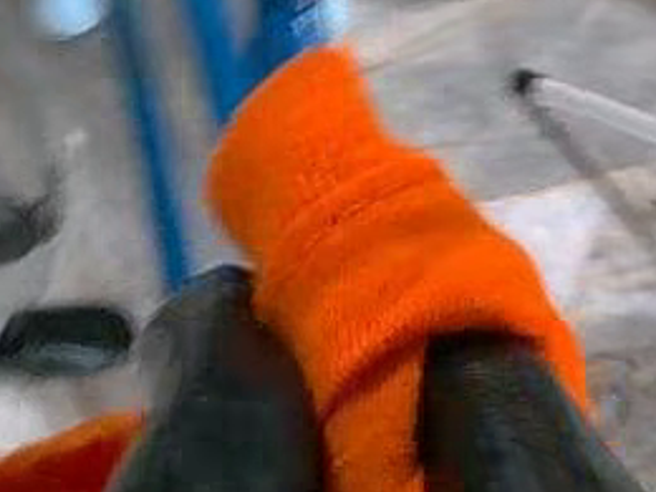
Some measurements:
How far off is the spot at <326, 268> from whoever took this picture in cm? Tell me briefly. Answer: The depth of the spot at <326, 268> is 7.5 cm.
Could you check if the spot at <533, 402> is closer to the camera than 15 cm? Write 1 for yes and 0 for no. Answer: 1
the spot at <566, 422> vs the spot at <556, 59>, which is further away
Answer in a sentence. Answer: Given the spot at <566, 422> and the spot at <556, 59>, the farther one from the lens is the spot at <556, 59>.
Tell me the distance from the camera to the spot at <642, 278>. (Unit: cm) Answer in a sentence. Answer: The spot at <642, 278> has a depth from the camera of 106.7 cm.
How far does the spot at <566, 422> sit from the spot at <326, 268> in cm? Answer in a sentence. Answer: The 3D distance between the spot at <326, 268> and the spot at <566, 422> comes to 2.1 cm.
Give me the direct distance from the spot at <642, 278> to the spot at <596, 293>. (Unit: cm) Answer in a sentence. Answer: A string stretched from the spot at <642, 278> to the spot at <596, 293> would measure 5.4 cm.
In terms of distance from the camera, does the spot at <382, 410> exceed the spot at <596, 293>? Write 1 for yes and 0 for no. Answer: 0
